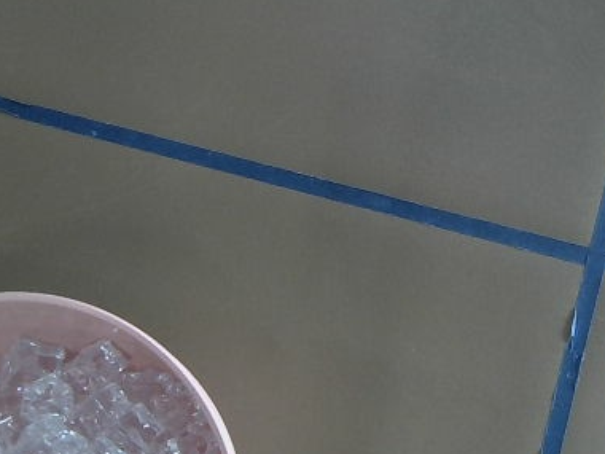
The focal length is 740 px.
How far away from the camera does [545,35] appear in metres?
0.410

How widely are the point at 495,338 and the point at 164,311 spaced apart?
0.181m

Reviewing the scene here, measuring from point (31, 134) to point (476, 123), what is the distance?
25.4cm

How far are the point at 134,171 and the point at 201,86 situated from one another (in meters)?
0.061

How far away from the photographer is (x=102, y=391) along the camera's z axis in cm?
36.9

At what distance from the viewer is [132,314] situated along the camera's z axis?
0.415 metres

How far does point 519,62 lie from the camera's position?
1.342 ft

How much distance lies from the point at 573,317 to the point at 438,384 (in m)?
0.081

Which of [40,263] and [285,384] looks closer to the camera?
[285,384]

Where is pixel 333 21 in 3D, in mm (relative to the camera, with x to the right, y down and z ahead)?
(18, -118, 427)

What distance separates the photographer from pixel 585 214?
0.391 m

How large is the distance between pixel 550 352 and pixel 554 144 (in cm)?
11.5

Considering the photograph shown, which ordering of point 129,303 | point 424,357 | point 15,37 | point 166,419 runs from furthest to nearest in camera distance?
point 15,37
point 129,303
point 424,357
point 166,419

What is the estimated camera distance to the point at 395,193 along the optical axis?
1.334ft

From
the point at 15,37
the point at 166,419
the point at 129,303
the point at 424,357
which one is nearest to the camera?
the point at 166,419

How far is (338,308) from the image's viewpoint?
401mm

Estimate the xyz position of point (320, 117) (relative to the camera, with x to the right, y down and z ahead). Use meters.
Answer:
(0.011, -0.062, 0.419)

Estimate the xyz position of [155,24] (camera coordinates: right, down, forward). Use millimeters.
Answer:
(-85, -117, 441)

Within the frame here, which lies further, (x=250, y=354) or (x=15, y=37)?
(x=15, y=37)

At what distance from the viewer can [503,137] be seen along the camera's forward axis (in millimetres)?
403

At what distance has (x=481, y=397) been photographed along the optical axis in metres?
0.383

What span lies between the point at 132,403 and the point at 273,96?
0.183m

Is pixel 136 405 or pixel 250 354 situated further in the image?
pixel 250 354
